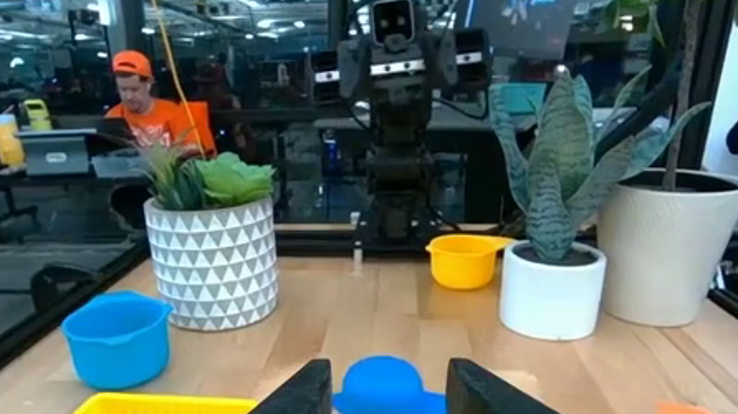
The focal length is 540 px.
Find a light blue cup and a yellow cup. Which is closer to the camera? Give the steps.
Light blue cup: at (124, 360), depth ~ 43.5 cm
Yellow cup: at (462, 252), depth ~ 68.7 cm
Compare the depths: 43.5 < 68.7
Closer: light blue cup
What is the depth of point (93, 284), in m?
0.646
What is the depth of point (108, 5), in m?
3.214
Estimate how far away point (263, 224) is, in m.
0.551
